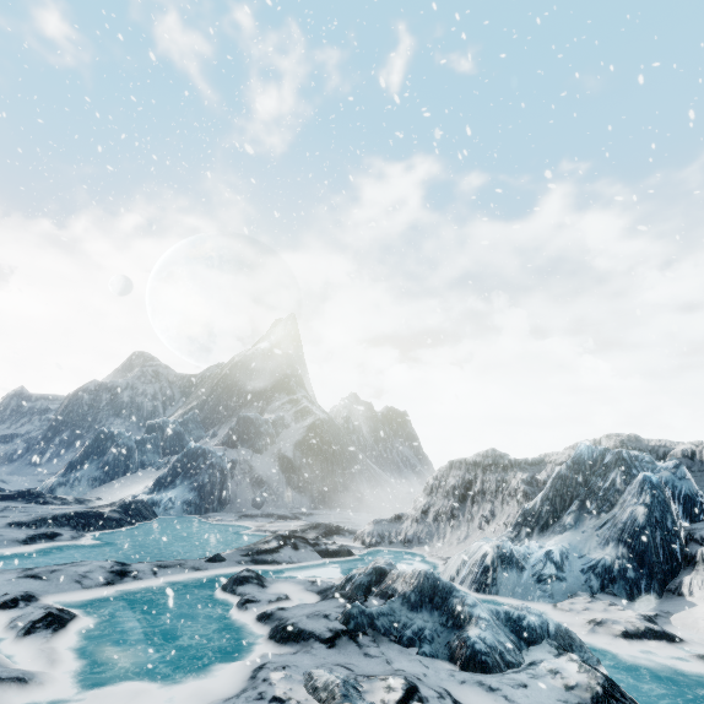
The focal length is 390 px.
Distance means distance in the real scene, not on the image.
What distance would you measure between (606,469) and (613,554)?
16.1 ft

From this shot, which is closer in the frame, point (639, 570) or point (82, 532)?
point (639, 570)

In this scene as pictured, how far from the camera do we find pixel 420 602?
27.8 feet

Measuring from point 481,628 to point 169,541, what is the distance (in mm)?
18435

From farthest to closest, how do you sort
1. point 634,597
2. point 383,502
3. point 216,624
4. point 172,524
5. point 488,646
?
point 383,502 > point 172,524 > point 634,597 > point 216,624 > point 488,646

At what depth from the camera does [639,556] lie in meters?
12.9

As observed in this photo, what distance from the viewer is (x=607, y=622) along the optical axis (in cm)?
950

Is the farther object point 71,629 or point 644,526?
point 644,526

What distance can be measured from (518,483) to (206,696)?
18755 mm

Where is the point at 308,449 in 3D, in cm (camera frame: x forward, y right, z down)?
(4456, -506, 1120)

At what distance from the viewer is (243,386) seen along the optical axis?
62608 mm

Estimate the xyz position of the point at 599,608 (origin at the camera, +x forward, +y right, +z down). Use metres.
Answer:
(10.65, 6.40, 6.73)

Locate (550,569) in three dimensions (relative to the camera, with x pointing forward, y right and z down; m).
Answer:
(12.76, 6.18, 6.88)

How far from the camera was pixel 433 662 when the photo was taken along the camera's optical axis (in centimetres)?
710

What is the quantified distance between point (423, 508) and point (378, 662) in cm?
1634

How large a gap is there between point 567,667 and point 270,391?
57.0 m

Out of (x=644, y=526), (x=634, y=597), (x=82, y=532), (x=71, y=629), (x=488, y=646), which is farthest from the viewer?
(x=82, y=532)

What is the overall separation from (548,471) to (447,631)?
16.0 meters

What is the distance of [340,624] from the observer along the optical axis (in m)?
7.86

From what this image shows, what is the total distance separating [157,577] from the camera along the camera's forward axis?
11900 mm

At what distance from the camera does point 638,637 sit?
8.97m

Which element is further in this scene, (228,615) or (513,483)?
(513,483)

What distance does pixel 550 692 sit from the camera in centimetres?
619
